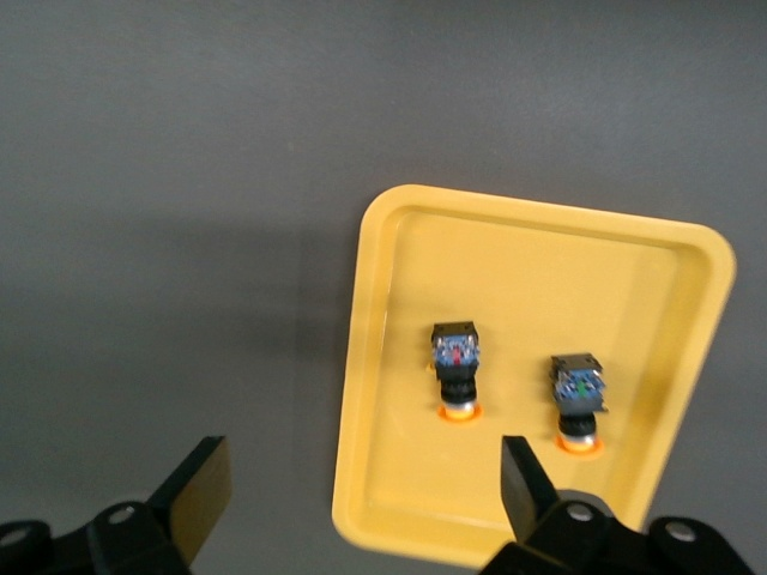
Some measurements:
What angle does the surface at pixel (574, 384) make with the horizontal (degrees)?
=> 10 degrees
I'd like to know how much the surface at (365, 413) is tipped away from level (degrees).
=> 61 degrees
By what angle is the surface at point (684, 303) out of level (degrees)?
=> 74 degrees
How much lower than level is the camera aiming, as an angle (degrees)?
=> 71 degrees
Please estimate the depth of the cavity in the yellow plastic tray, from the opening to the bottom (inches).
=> 1.1 in
